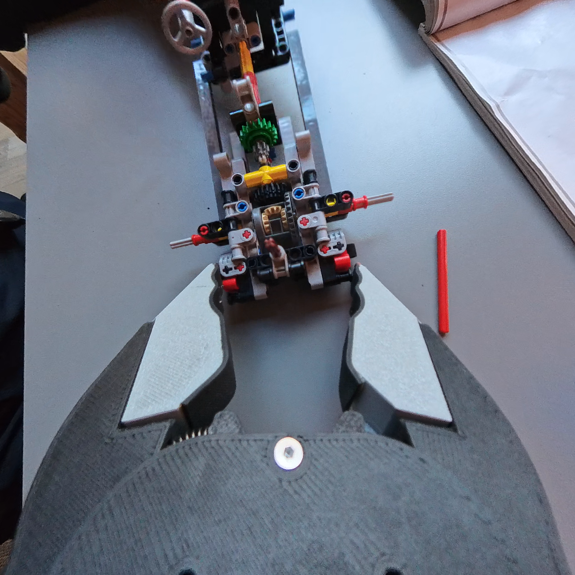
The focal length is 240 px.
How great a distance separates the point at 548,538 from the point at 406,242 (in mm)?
136

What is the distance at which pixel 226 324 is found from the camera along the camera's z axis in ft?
0.507

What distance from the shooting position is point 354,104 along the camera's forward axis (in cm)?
18.8

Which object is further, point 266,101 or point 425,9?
point 425,9

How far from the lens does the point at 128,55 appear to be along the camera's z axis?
0.238 metres

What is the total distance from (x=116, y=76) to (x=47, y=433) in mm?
304

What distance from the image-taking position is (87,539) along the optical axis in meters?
0.039

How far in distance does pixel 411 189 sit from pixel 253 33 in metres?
0.134

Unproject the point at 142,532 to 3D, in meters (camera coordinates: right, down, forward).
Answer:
(-0.024, 0.040, 0.040)

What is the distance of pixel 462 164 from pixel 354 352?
0.165m

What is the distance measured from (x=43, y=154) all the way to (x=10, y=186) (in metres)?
1.543

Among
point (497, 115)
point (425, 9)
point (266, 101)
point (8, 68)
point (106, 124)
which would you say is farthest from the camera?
point (8, 68)

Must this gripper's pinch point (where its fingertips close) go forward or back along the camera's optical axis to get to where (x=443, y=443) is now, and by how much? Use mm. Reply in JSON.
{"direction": "back", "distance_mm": 97}

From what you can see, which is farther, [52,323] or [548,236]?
[52,323]

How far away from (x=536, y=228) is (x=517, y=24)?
16.7 cm

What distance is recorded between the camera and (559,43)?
0.556ft

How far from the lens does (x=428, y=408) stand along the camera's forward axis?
0.062 meters

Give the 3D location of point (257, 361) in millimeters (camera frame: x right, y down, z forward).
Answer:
(-18, 45, 146)

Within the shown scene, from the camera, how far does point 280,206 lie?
0.459ft

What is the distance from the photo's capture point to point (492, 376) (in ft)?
0.420

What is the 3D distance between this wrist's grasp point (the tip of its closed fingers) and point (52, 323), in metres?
0.170

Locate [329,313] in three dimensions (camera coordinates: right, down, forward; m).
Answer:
(0.026, 0.016, 0.148)

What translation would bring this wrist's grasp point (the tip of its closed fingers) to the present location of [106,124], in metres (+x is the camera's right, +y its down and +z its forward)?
(-0.162, -0.132, 0.063)

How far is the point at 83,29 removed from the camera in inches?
10.13

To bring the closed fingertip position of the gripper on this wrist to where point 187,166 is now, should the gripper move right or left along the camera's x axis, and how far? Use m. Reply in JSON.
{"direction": "left", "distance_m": 0.080}

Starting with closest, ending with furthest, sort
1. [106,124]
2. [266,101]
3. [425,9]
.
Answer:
1. [266,101]
2. [425,9]
3. [106,124]
